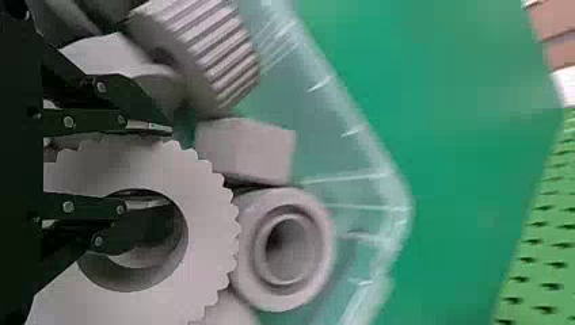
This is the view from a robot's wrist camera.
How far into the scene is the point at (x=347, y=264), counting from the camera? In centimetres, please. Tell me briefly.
That's 26.4cm.

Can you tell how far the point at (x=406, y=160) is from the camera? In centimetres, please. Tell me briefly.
48.7cm.

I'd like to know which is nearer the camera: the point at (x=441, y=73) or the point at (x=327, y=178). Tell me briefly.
The point at (x=327, y=178) is closer.

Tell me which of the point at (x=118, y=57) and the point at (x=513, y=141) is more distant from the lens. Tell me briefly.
The more distant is the point at (x=513, y=141).

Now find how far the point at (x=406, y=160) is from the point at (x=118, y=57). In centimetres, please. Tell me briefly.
I get 42.9cm.

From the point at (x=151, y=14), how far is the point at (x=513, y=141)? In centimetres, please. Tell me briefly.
Approximately 78.9cm.

